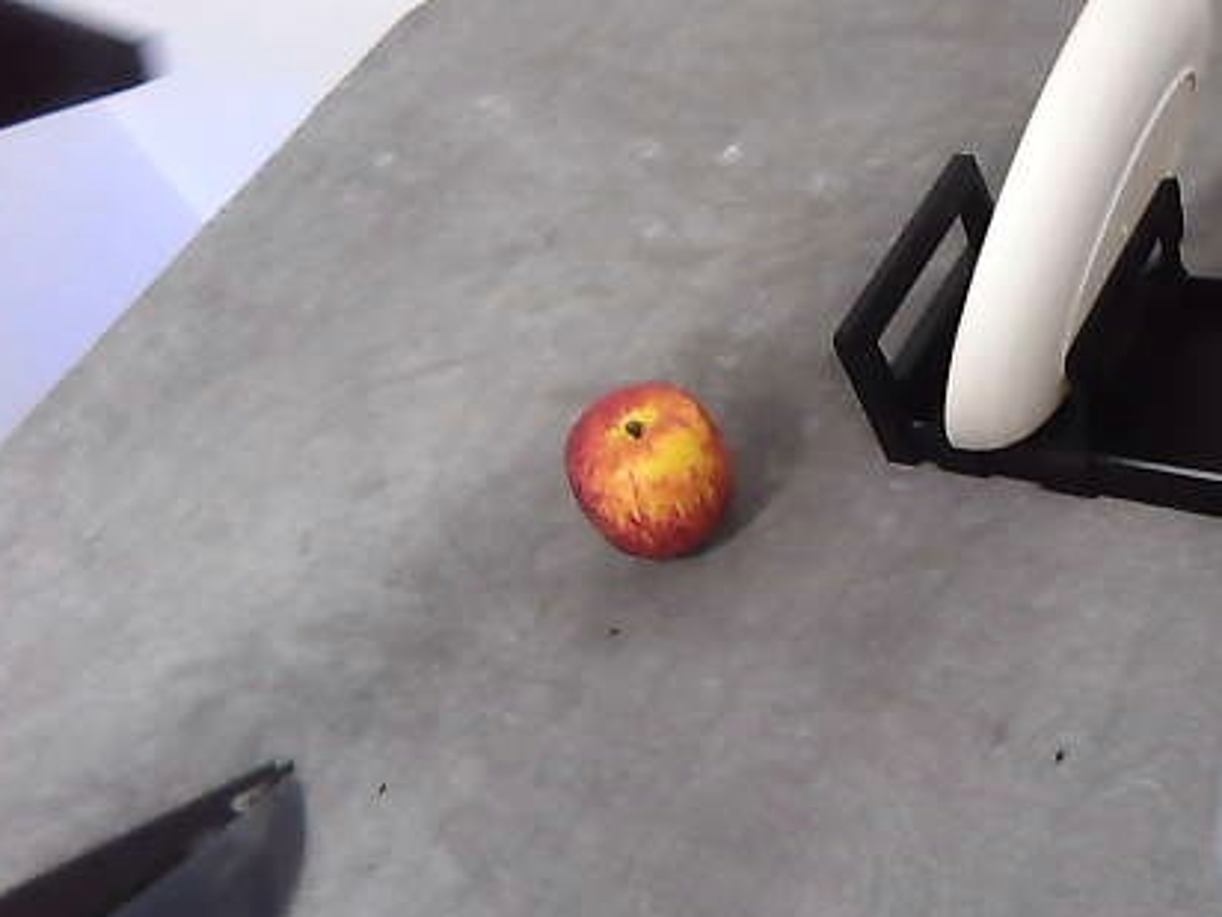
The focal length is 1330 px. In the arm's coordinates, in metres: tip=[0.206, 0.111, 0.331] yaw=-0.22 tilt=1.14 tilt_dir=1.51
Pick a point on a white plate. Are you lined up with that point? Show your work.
White plate: at (1084, 191)
Where the gripper would land if lowered straight down: below the picture
Error right in the picture ≈ 0.049 m
Error up in the picture ≈ 0.297 m
Picture right, in the arm's axes = (cos(yaw), sin(yaw)) = (cos(-0.22), sin(-0.22)) = (0.976, -0.218)
Picture up, in the arm's axes = (-sin(yaw), cos(yaw)) = (0.218, 0.976)
Move = error right × picture right + error up × picture up = 0.049 × (0.976, -0.218) + 0.297 × (0.218, 0.976) = (0.113, 0.279) m
Goal = tip + move = (0.206, 0.111) + (0.113, 0.279) = (0.319, 0.390) m
Distance to move = √(0.113² + 0.279²) = 0.301 m
Lined up (within 0.02 m)? 0.301 ≥ 0.02, so no
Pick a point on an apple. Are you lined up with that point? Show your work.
Apple: at (648, 464)
Where the gripper would land if lowered straight down: below the picture
Error right in the picture ≈ -0.146 m
Error up in the picture ≈ 0.337 m
Picture right, in the arm's axes = (cos(yaw), sin(yaw)) = (cos(-0.22), sin(-0.22)) = (0.976, -0.218)
Picture up, in the arm's axes = (-sin(yaw), cos(yaw)) = (0.218, 0.976)
Move = error right × picture right + error up × picture up = -0.146 × (0.976, -0.218) + 0.337 × (0.218, 0.976) = (-0.069, 0.361) m
Goal = tip + move = (0.206, 0.111) + (-0.069, 0.361) = (0.137, 0.472) m
Distance to move = √((-0.069)² + 0.361²) = 0.368 m
Lined up (within 0.02 m)? 0.368 ≥ 0.02, so no
